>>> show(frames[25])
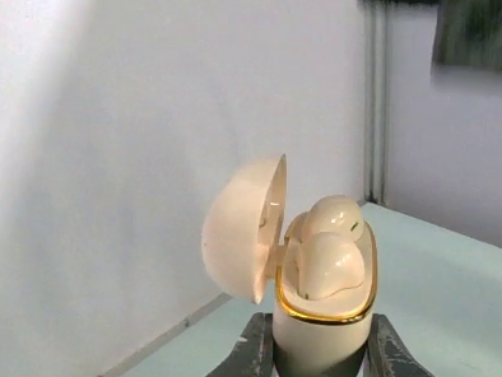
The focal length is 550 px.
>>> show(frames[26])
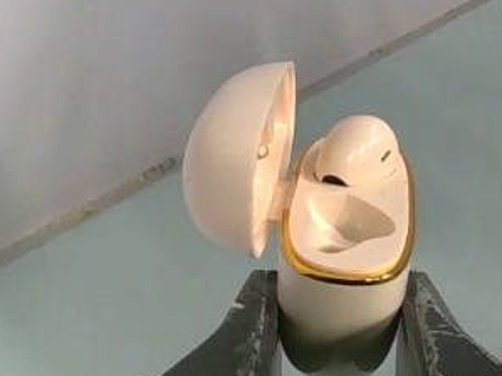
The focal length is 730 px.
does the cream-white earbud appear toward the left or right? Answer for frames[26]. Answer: Right
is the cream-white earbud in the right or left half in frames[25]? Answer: Right
